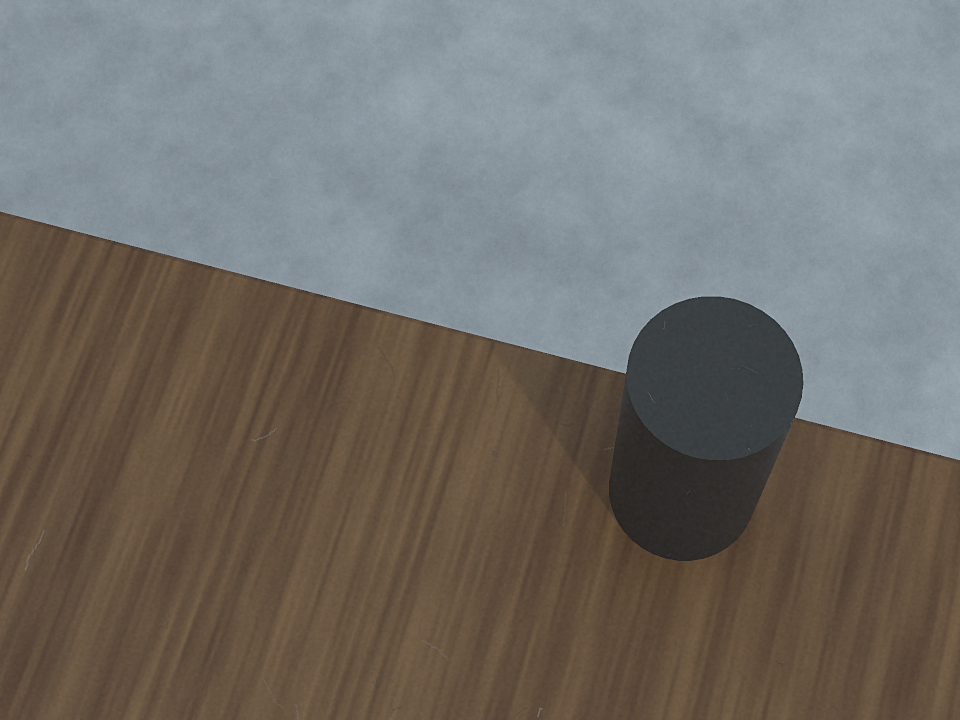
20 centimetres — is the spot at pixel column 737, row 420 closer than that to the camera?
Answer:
No
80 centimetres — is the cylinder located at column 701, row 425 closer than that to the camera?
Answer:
Yes
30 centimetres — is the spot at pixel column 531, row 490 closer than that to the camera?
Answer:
No
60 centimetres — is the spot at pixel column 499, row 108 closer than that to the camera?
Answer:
No
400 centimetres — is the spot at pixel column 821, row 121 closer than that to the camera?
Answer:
Yes
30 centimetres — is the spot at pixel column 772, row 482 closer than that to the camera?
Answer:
No
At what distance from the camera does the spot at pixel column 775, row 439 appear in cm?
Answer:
40.0
